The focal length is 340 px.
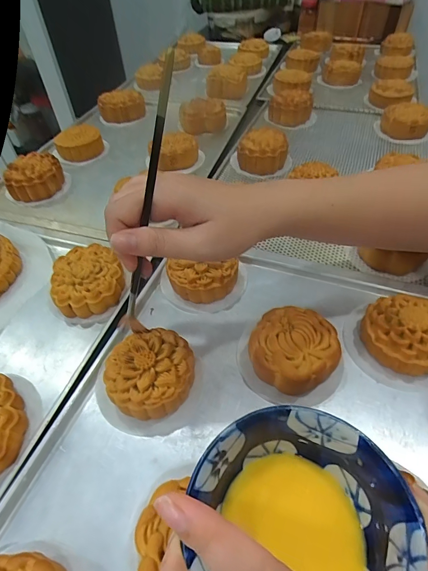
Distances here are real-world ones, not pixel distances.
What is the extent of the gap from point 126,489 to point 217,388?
105 mm

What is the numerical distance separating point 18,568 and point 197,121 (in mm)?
641

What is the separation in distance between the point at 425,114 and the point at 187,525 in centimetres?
70.4

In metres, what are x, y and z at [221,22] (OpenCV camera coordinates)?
(0.023, -0.772, 1.007)

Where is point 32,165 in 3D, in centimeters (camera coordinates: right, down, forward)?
(-26.6, -17.7, 50.4)

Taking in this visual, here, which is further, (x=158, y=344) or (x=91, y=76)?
(x=91, y=76)

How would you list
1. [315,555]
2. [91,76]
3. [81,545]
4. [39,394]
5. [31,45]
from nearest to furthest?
[315,555], [81,545], [39,394], [31,45], [91,76]

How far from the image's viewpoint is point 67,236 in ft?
1.453

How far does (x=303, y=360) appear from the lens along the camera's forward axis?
0.945 feet

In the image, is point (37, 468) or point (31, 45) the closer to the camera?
point (37, 468)

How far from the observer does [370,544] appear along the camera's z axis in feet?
0.593

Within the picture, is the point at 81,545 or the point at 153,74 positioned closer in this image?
the point at 81,545

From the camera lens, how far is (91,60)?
1.323 metres

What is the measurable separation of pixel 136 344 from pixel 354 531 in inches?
7.91

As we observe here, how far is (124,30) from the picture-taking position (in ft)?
4.289

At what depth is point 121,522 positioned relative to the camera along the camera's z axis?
0.803 feet

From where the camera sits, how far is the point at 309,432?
198 millimetres

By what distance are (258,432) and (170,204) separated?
15.0 centimetres

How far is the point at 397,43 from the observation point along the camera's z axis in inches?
35.03

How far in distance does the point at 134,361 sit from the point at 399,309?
0.239 metres

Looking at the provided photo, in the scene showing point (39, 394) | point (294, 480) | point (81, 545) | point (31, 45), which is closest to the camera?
point (294, 480)

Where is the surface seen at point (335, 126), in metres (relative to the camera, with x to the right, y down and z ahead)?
(0.230, -0.301, 0.649)

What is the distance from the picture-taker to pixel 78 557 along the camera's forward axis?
9.06 inches
